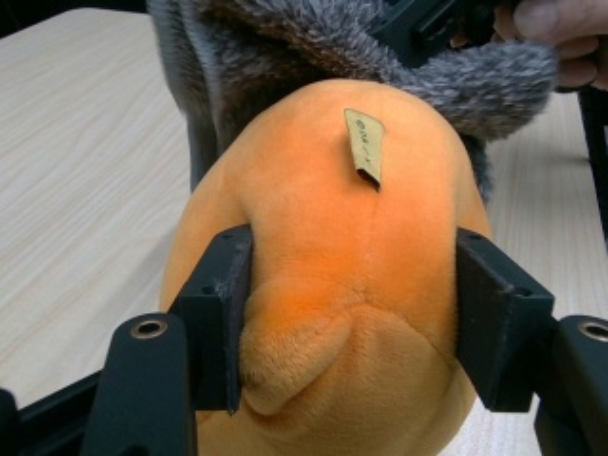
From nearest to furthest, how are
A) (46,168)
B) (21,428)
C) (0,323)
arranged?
(21,428) < (0,323) < (46,168)

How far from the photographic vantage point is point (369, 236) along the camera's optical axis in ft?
0.265

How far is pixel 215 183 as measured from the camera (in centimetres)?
10.9

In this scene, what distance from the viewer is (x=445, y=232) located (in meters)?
0.086

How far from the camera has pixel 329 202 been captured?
0.276 ft

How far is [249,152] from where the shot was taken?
0.103 meters

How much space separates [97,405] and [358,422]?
1.88 inches

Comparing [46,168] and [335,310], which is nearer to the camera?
[335,310]

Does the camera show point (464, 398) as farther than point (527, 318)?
Yes

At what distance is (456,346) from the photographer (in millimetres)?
85

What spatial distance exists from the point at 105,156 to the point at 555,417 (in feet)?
1.014

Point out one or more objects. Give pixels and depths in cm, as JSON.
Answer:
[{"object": "small tan tag", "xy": [365, 145], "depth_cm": 8.8}]

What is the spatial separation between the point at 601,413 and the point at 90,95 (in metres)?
0.414

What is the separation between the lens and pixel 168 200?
0.867ft

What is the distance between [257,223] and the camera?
0.091 m

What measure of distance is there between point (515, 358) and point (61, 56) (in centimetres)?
50.6

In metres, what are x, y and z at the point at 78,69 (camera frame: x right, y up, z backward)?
(-0.221, 0.156, -0.406)

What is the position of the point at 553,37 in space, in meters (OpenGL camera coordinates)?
(0.104, 0.080, -0.169)
